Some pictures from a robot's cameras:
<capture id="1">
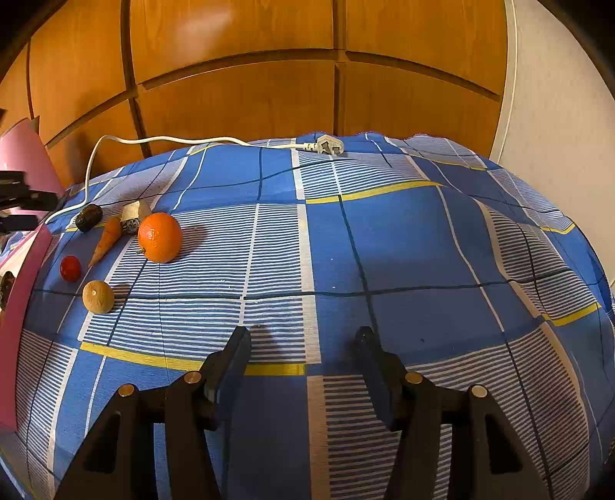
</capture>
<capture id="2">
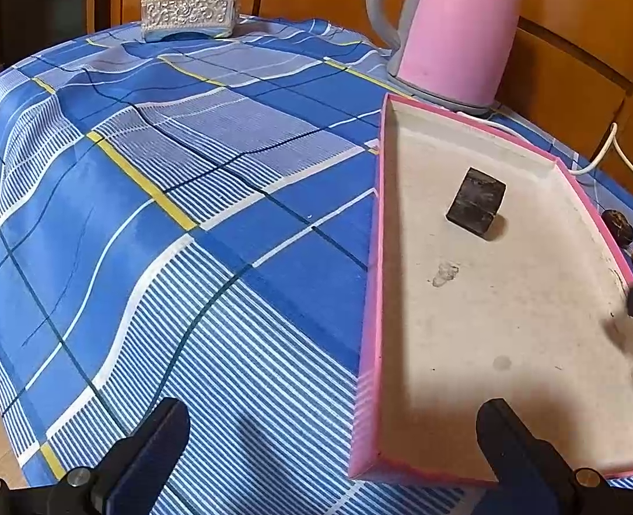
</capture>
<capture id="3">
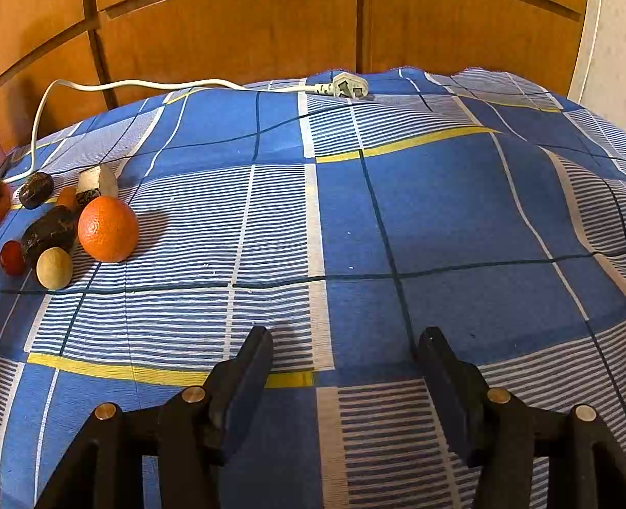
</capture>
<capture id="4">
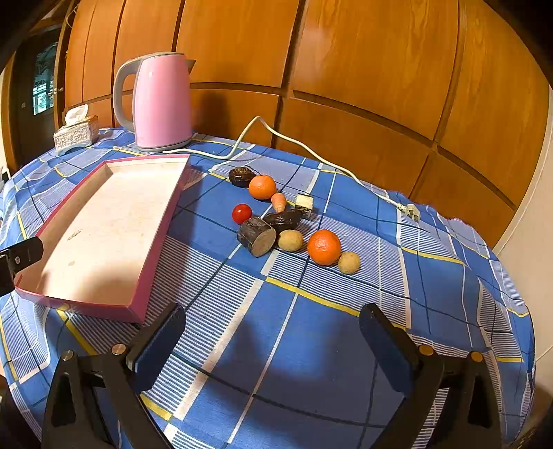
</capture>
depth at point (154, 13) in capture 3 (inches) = 11.7
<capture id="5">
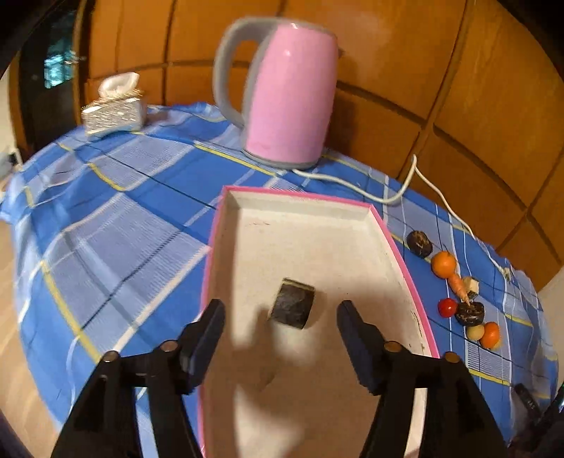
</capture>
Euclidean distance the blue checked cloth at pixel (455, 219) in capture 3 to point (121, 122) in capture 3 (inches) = 15.4
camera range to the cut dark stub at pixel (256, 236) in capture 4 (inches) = 8.4
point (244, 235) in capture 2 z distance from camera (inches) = 7.0
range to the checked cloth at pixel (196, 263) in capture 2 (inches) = 6.5
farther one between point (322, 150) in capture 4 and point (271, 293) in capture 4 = point (322, 150) in capture 4
